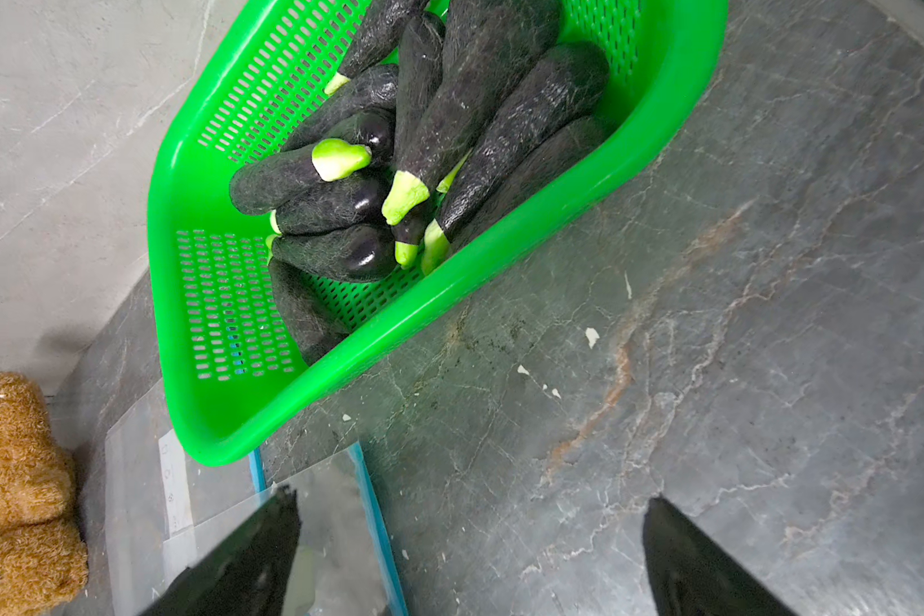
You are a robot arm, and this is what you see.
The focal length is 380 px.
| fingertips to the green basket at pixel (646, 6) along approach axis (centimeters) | 12.1 |
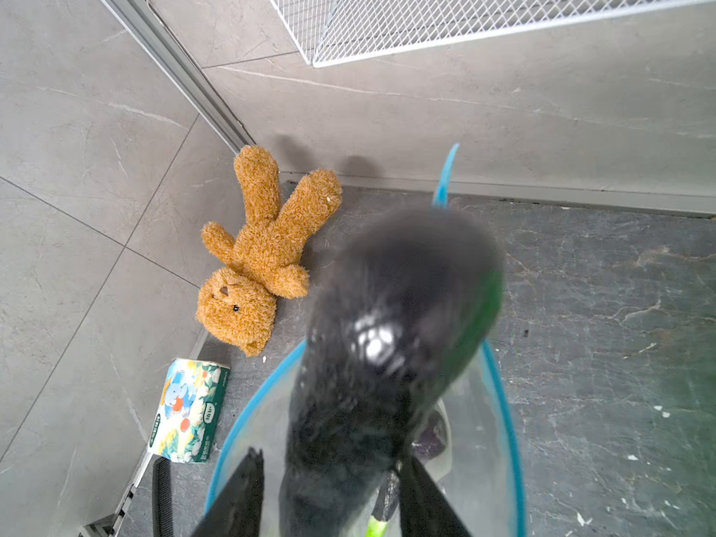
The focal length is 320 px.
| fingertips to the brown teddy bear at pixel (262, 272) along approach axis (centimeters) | 41.3 |
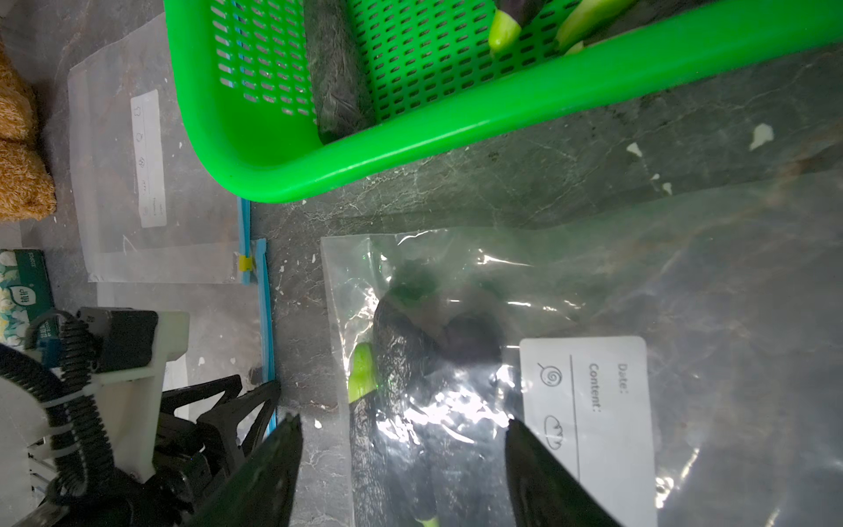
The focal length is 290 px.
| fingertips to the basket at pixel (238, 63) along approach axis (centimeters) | 13.3 |
